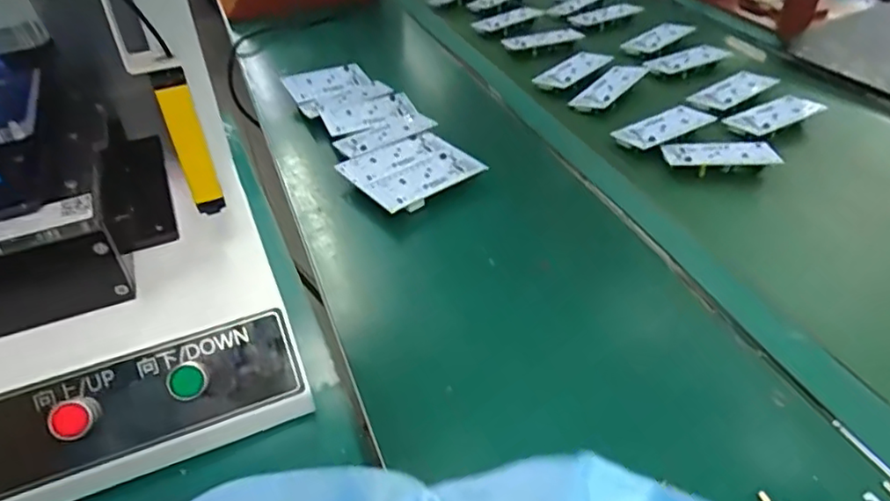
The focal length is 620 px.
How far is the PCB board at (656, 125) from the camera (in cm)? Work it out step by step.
Edge pixels: (610, 135), (716, 117)
Actual span ~ 12.8 cm
Apparent span = sqrt((716 - 610)**2 + (135 - 117)**2) = 108 px
Distance = focal length * actual span / apparent span = 620 * 12.8 / 108 = 73.5 cm
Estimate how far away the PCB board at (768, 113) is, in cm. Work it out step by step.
Edge pixels: (721, 122), (827, 108)
Actual span ~ 13.0 cm
Apparent span = sqrt((827 - 721)**2 + (122 - 108)**2) = 107 px
Distance = focal length * actual span / apparent span = 620 * 13.0 / 107 = 75.3 cm
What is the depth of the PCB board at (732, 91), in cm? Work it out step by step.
Edge pixels: (686, 100), (779, 80)
Actual span ~ 12.4 cm
Apparent span = sqrt((779 - 686)**2 + (100 - 80)**2) = 95 px
Distance = focal length * actual span / apparent span = 620 * 12.4 / 95 = 80.9 cm
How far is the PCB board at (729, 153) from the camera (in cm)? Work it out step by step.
Edge pixels: (662, 156), (777, 153)
Actual span ~ 12.7 cm
Apparent span = sqrt((777 - 662)**2 + (156 - 153)**2) = 115 px
Distance = focal length * actual span / apparent span = 620 * 12.7 / 115 = 68.5 cm
